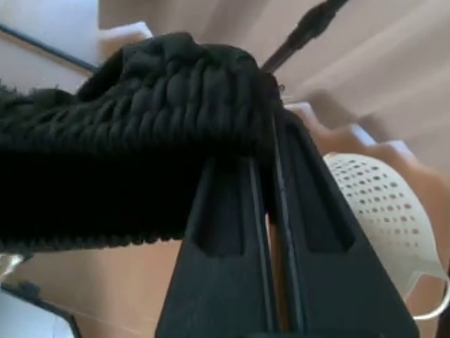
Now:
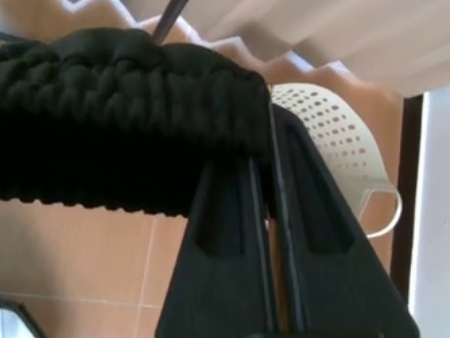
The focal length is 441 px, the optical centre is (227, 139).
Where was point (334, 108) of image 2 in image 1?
[393, 185]
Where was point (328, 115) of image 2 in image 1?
[385, 191]
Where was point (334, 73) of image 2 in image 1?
[396, 151]
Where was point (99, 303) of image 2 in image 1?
[136, 333]
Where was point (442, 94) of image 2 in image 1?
out of view
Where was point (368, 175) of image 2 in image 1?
[419, 256]
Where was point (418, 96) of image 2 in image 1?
out of view
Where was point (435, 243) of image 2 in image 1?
out of view
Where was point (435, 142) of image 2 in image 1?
out of view
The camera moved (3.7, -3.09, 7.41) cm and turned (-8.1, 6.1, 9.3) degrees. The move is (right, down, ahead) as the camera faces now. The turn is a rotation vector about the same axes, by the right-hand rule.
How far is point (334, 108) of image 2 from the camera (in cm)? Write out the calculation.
Same point in image 1: (393, 185)
Lens distortion: small
Corrected for the turn = (393, 185) rotated by (8.1, -6.1, -9.3) degrees = (341, 99)
Parallax in y = 99 - 108 = -9 px, too small to triangulate
Depth by eye ≈ 117.3 cm
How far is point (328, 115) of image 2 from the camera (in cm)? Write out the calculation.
Same point in image 1: (385, 191)
Lens distortion: small
Corrected for the turn = (385, 191) rotated by (8.1, -6.1, -9.3) degrees = (335, 106)
Parallax in y = 106 - 115 = -9 px, too small to triangulate
Depth by eye ≈ 120.6 cm
